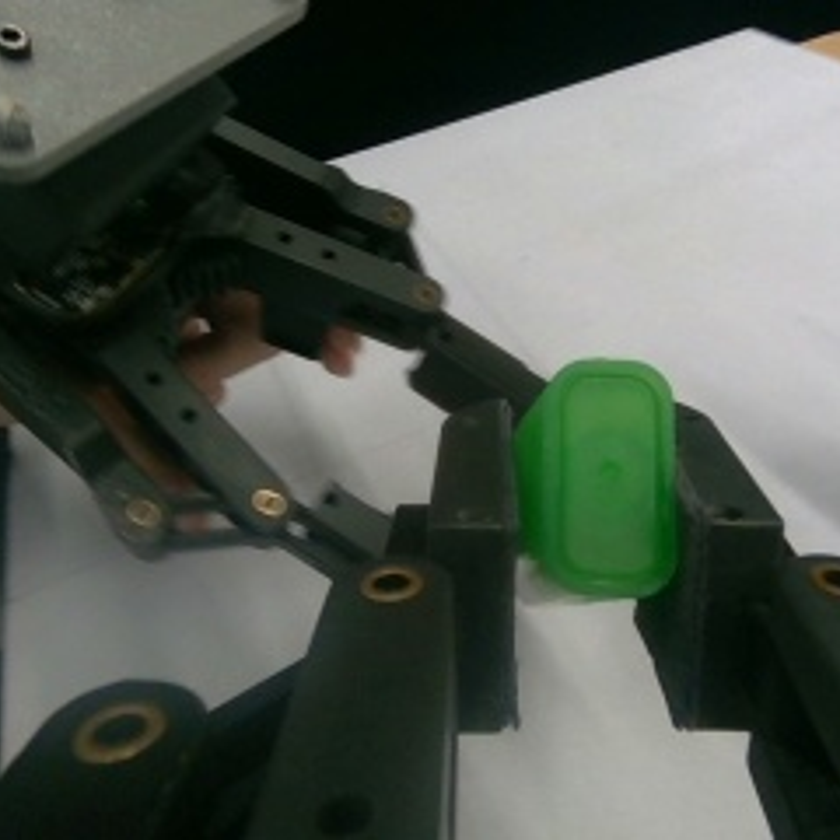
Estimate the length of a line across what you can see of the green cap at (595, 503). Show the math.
Real size ≈ 2.7 cm
Opposite edges: (592, 358), (598, 600)
Apparent size = √((598 - 592)² + (600 - 358)²) = 242 px
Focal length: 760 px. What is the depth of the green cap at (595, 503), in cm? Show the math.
Depth = focal length × real size / apparent size = 760 × 2.7 / 242 = 8.5 cm
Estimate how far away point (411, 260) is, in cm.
19.0
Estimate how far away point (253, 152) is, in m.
0.176
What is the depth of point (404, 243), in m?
0.186
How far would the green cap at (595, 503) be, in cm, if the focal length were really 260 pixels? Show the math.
Depth = focal length × real size / apparent size = 260 × 2.7 / 242 = 2.9 cm
